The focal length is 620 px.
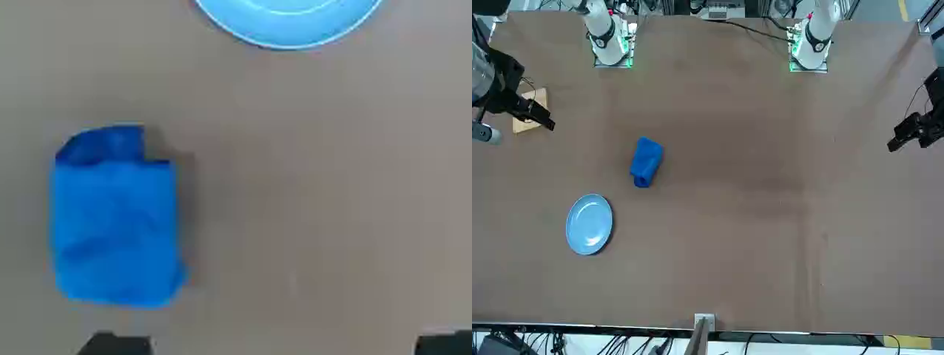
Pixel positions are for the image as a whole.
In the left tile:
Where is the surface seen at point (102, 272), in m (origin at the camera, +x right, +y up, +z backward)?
(-0.123, -0.088, -0.605)

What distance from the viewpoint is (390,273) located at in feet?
2.014

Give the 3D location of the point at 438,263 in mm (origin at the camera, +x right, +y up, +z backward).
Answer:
(206, -88, -606)

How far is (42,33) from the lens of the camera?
579 mm

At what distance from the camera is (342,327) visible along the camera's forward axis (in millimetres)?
636

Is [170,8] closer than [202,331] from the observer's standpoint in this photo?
Yes

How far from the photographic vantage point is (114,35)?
1.878 feet

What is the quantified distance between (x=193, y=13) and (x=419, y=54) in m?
0.209

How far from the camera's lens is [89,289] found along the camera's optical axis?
61.3 cm

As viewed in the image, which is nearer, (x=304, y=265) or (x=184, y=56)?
(x=184, y=56)

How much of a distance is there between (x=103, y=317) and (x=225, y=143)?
0.225 metres

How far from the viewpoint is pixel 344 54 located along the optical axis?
556 mm

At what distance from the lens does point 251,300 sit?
637 mm

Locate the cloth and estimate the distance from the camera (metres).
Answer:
(118, 219), 0.587 metres

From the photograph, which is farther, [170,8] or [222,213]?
[222,213]

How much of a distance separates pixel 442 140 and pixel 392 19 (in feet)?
0.412

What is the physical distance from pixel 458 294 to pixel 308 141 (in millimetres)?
225

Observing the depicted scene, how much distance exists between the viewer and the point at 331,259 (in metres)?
0.615
